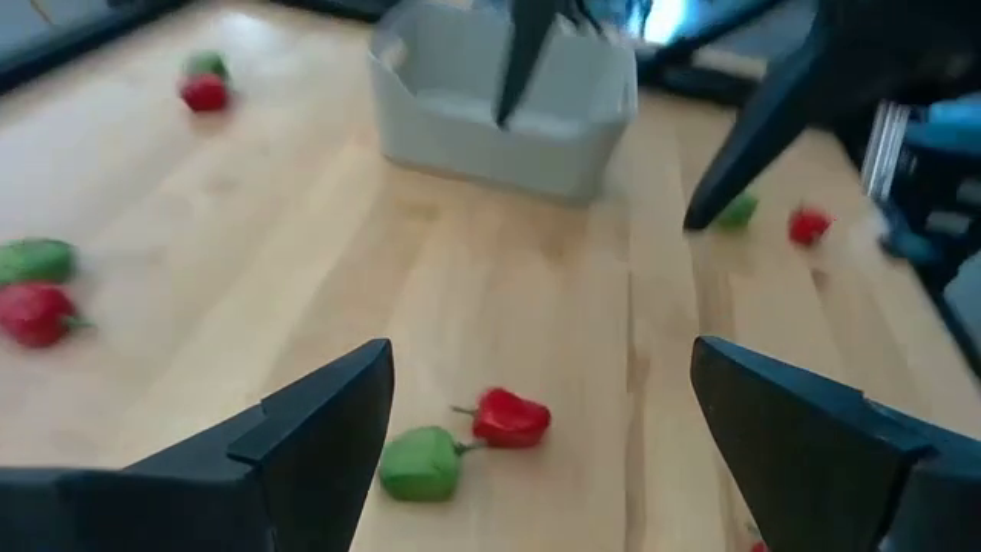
distance left right from fingers to the red pepper located at (512, 420) in mm? left: 2
In a straight line, how far is the green pepper located at (36, 258) from the fingertips in mm? Number only. 290
how far up or down should you move the gripper, in its own frame, to line up on the red pepper located at (512, 420) in mm? down: 84
